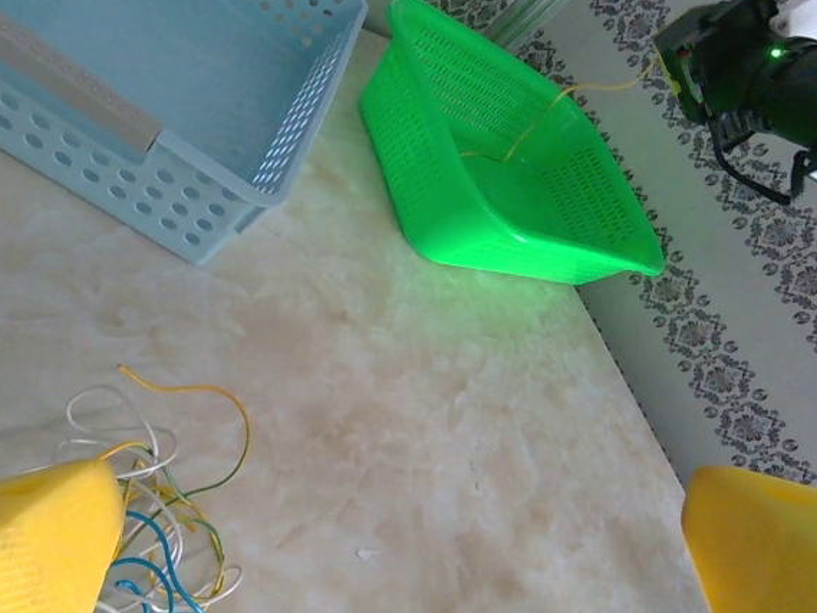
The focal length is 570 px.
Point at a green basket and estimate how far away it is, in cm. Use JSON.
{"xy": [554, 213], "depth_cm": 72.4}
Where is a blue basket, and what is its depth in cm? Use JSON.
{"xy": [158, 72], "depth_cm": 38.4}
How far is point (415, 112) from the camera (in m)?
0.454
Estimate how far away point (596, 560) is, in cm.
45.0
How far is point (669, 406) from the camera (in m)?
0.689
